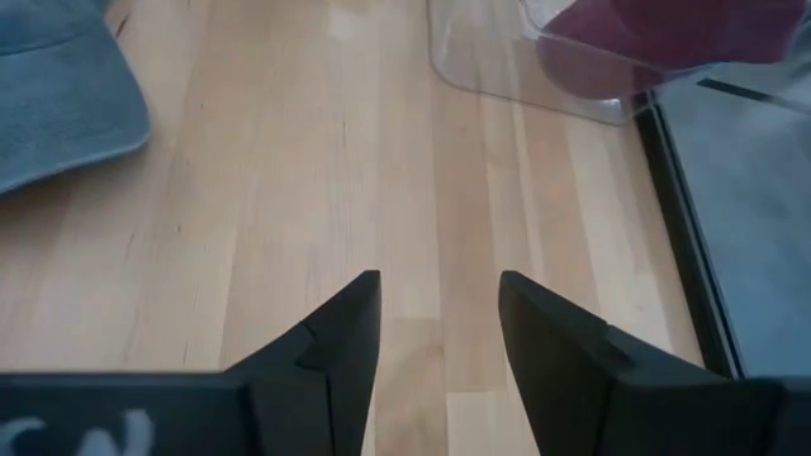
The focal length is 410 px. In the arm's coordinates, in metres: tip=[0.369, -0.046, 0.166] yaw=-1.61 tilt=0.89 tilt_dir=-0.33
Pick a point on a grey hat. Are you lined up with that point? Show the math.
Grey hat: pixel (74, 119)
Where the gripper would land if lowered straight down: (334, 378)
Offset right in the image ~ -0.160 m
Offset up in the image ~ 0.121 m
Image right, in the arm's axes = (cos(yaw), sin(yaw)) = (cos(-1.61), sin(-1.61)) = (-0.039, -0.999)
Image up, in the arm's axes = (-sin(yaw), cos(yaw)) = (0.999, -0.039)
Move = offset right * image right + offset up * image up = -0.160 * (-0.039, -0.999) + 0.121 * (0.999, -0.039) = (0.127, 0.155) m
Goal = tip + move = (0.369, -0.046) + (0.127, 0.155) = (0.496, 0.109) m
Length of the move = sqrt(0.127**2 + 0.155**2) = 0.200 m
Lined up (within 0.02 m)? 0.200 >= 0.02, so no
